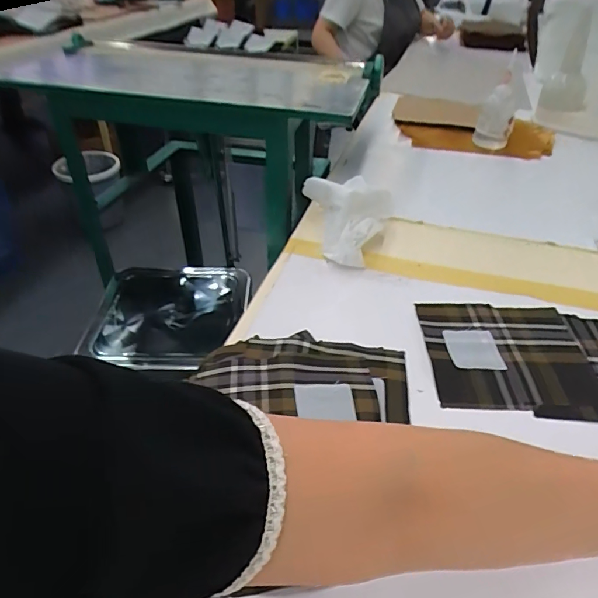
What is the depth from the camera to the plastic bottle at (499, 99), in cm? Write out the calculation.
Edges: (516, 49), (487, 150)
True size across the line of sight ≈ 20.3 cm
Size in pixels = √((516 − 487)² + (150 − 49)²) = 105 px
Focal length ≈ 460 px
Depth = focal length × true size / size in pixels = 460 × 20.3 / 105 = 88.9 cm
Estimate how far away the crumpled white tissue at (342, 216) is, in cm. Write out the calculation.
Edges: (356, 175), (356, 268)
True size across the line of sight ≈ 12.7 cm
Size in pixels = 268 − 175 = 93 px
Depth = focal length × true size / size in pixels = 460 × 12.7 / 93 = 62.8 cm
